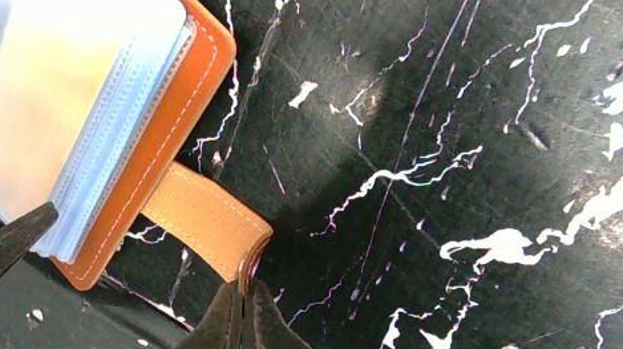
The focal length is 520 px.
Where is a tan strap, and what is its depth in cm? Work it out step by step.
Position in the image: (191, 207)
Endpoints: (161, 183), (257, 259)
Size in the image = sqrt((257 - 161)**2 + (259 - 183)**2) = 122 px
Physical size ~ 3.6 cm
Depth = focal length * physical size / size in the image = 520 * 3.6 / 122 = 15.3 cm
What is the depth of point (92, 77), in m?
0.138
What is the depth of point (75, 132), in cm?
14.6
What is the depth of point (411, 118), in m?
0.125
